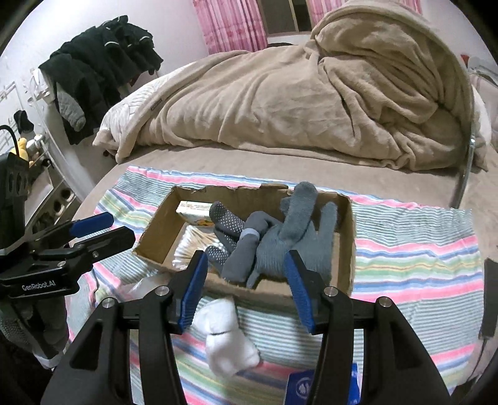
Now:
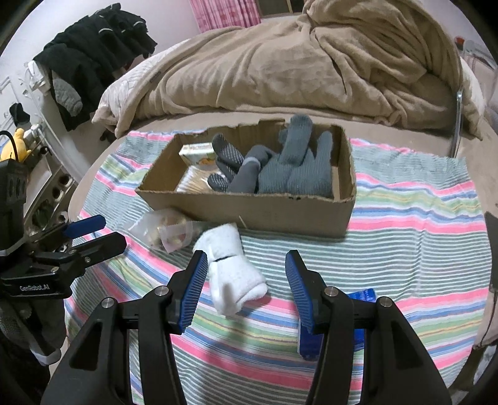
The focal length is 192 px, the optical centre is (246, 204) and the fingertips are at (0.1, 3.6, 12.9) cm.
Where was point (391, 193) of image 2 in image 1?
[391, 262]
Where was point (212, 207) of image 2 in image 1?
[209, 282]
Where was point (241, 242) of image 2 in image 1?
[237, 316]
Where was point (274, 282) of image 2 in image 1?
[267, 351]
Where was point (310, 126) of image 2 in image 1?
[314, 197]
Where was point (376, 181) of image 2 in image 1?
[378, 246]
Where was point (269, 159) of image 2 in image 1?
[268, 228]
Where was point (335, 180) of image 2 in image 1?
[335, 251]
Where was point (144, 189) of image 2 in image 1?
[140, 254]
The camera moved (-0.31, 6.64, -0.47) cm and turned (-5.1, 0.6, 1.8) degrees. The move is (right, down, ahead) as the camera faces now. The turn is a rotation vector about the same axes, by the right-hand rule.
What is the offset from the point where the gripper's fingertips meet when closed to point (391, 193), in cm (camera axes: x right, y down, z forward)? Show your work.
Match in image 1: (391, 262)
Lens distortion: too large to triangulate
Depth ≈ 19.9 cm
Right of the camera ≈ 19.1 cm
Down from the camera ≈ -1.4 cm
From the fingertips = (right, down, depth) − fingertips = (19.1, -1.4, 19.9) − (0.1, 3.6, 12.9) = (19.0, -5.0, 7.0) cm
Between the fingers? no
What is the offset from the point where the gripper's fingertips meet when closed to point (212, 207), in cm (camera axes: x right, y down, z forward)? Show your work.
Match in image 1: (209, 282)
Lens distortion: too large to triangulate
Depth ≈ 19.8 cm
Right of the camera = (x − centre x) × depth / focal length = (212 − 246) × 19.8 / 192 = -3.5 cm
Down from the camera = (y − centre y) × depth / focal length = (207 − 204) × 19.8 / 192 = 0.3 cm
From the fingertips = (right, down, depth) − fingertips = (-3.5, 0.3, 19.8) − (0.1, 3.6, 12.9) = (-3.6, -3.3, 6.9) cm
Between the fingers? no
